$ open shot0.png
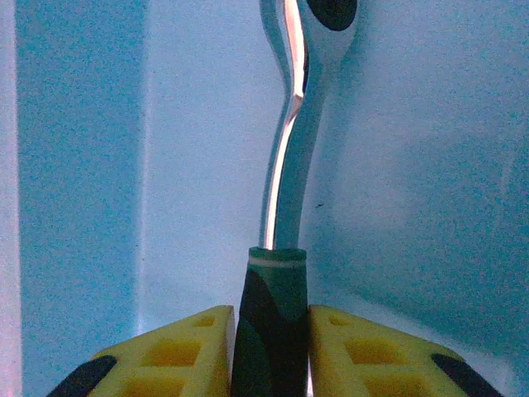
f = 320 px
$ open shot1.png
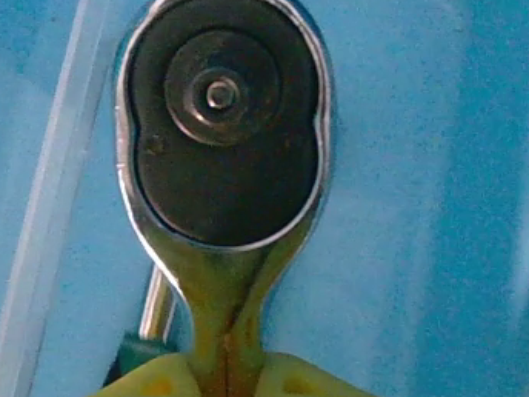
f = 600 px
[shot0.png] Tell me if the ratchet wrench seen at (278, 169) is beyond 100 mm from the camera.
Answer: No
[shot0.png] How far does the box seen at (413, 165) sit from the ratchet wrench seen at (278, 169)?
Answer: Measured point to point, the ratchet wrench seen at (278, 169) and the box seen at (413, 165) are 41 mm apart.
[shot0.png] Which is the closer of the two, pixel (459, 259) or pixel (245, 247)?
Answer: Checking pixel (459, 259) against pixel (245, 247), the one with less depth is pixel (459, 259).
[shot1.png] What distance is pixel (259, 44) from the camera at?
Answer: Pixel (259, 44) sits 79 mm from the camera.
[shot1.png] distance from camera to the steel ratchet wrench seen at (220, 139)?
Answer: In camera coordinates, the steel ratchet wrench seen at (220, 139) has a depth of 79 mm.
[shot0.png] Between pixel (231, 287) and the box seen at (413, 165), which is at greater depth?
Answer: Of pixel (231, 287) and the box seen at (413, 165), the camera is farther from pixel (231, 287).
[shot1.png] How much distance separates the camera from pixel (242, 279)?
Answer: The camera sees pixel (242, 279) at a depth of 82 mm.
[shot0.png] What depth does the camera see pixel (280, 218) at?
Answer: From the lens, pixel (280, 218) is about 82 mm away.
